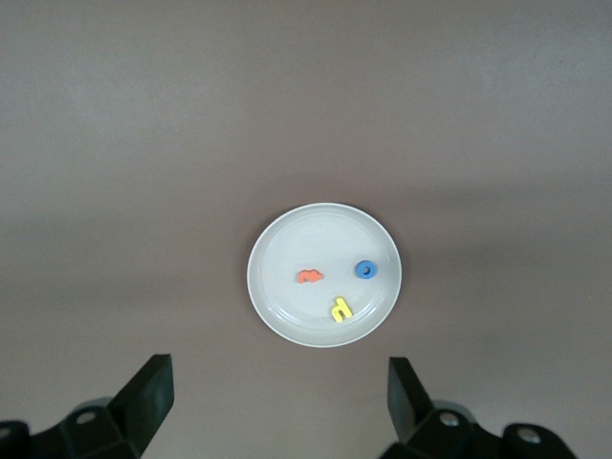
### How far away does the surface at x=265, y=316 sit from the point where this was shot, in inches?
Roughly 19.3 in from the viewpoint.

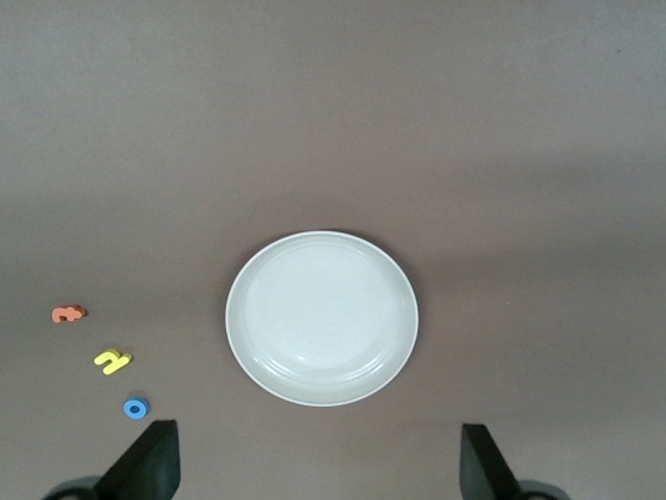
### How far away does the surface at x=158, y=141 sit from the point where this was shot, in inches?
Roughly 18.4 in from the viewpoint.

